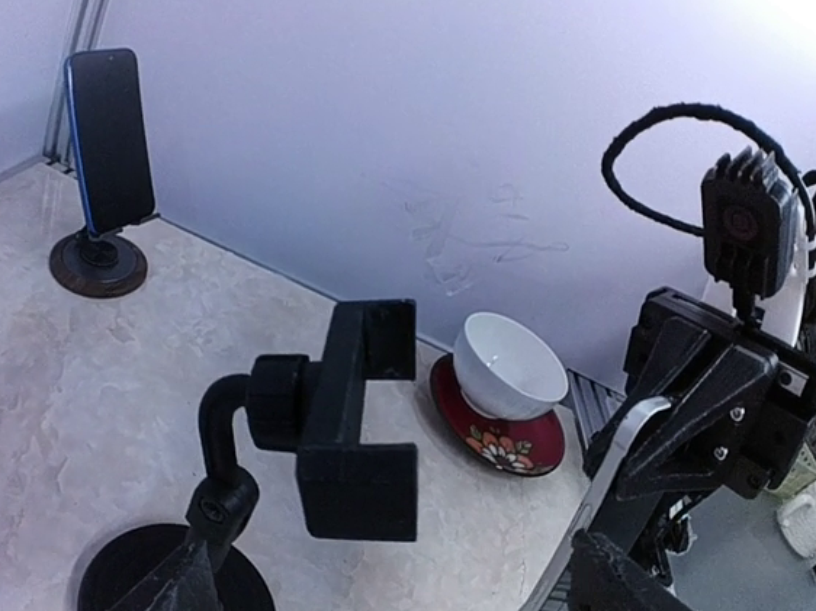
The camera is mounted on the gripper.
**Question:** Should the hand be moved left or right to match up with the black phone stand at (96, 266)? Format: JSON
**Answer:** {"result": "left"}

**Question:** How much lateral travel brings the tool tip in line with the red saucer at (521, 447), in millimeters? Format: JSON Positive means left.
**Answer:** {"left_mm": -133}

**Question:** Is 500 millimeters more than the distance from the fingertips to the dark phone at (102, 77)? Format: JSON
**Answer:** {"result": true}

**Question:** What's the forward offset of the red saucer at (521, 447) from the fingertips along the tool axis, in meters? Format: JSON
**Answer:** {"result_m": 0.31}

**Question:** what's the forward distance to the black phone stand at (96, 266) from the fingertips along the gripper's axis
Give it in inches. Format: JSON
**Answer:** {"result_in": 13}

